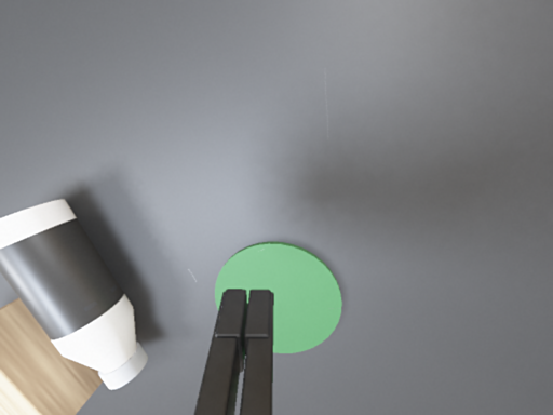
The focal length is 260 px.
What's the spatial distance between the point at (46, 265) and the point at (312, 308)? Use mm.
173 mm
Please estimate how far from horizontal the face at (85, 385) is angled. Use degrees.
90 deg
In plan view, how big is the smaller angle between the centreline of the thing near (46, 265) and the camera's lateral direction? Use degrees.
67 deg
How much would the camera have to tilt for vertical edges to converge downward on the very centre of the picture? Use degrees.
19 deg
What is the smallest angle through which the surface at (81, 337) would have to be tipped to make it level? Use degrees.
30 deg
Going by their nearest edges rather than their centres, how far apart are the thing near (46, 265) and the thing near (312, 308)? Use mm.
63 mm
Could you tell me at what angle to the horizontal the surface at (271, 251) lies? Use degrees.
0 deg
